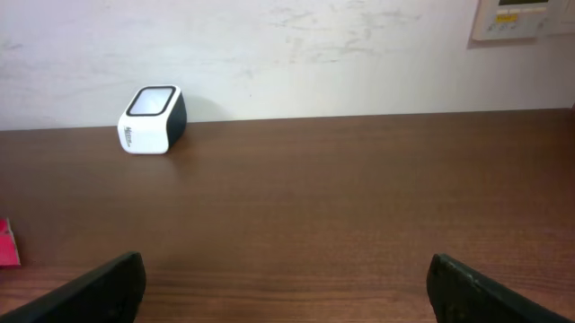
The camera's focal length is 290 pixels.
I'd like the distance from the camera to the spot at pixel <327, 44>.
a. 543 mm
b. 1059 mm
c. 4035 mm
d. 2067 mm
a
Is the spot at pixel <55, 88> or the spot at pixel <87, 251> the nearer one?
a. the spot at pixel <55, 88>
b. the spot at pixel <87, 251>
b
How far is the spot at pixel <422, 48> from where the picture was taken?
a. 542 mm
b. 870 mm
a
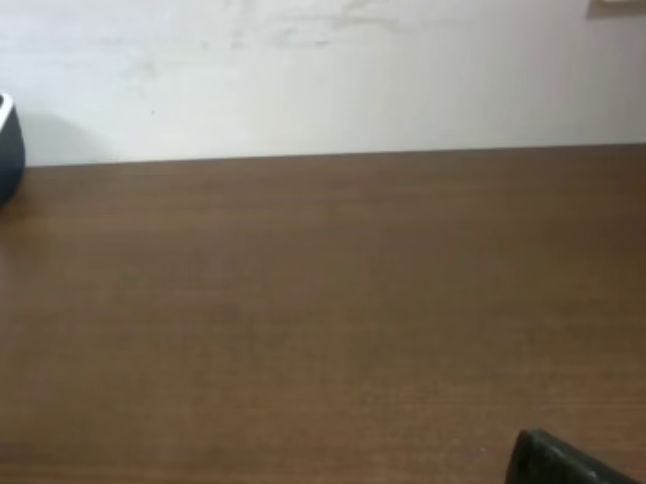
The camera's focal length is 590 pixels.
I'd like the distance from the camera to the spot at pixel <164, 337>.
a. 154 mm
b. 363 mm
c. 236 mm
d. 558 mm
b
Is the spot at pixel <31, 389> or the spot at pixel <549, 209> the nearer one?
a. the spot at pixel <31, 389>
b. the spot at pixel <549, 209>
a
How far is the spot at pixel <81, 42> from where the picture was taken?
a. 156 mm
b. 84 mm
c. 532 mm
d. 288 mm
c
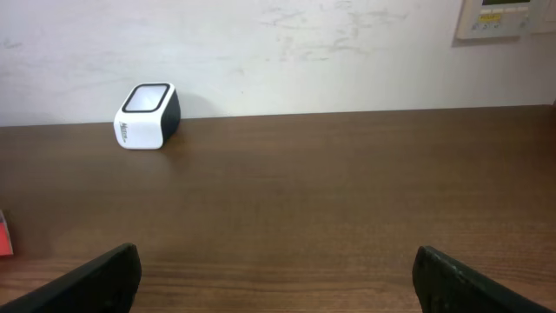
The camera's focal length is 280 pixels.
I'd like the distance from the camera to the spot at pixel <200, 251>.
a. 64 mm
b. 29 mm
c. 140 mm
d. 306 mm
d
Is the spot at pixel <550, 90> or the spot at pixel <505, 189> the nearer one?
a. the spot at pixel <550, 90>
b. the spot at pixel <505, 189>
b
How far is the spot at pixel <28, 229> from where the picture was taken?
a. 120 mm
b. 205 mm
c. 70 mm
d. 350 mm
d
